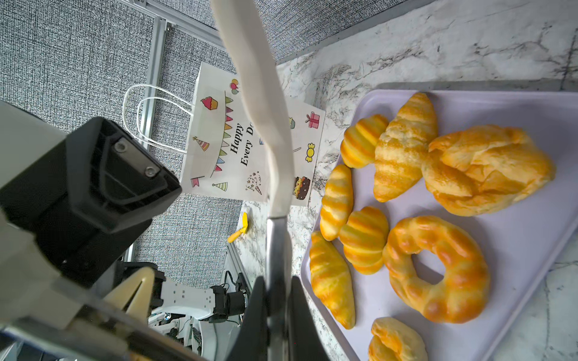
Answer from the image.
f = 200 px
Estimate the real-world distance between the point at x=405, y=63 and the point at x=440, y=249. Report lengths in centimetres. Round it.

25 cm

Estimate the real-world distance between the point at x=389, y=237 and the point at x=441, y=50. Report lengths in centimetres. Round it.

24 cm

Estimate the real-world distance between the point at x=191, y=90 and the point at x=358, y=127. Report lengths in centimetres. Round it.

66 cm

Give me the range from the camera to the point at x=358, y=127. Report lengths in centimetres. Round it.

That's 32 cm.

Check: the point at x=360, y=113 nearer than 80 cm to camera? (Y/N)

Y

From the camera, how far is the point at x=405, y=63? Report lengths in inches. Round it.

Maybe 12 in.

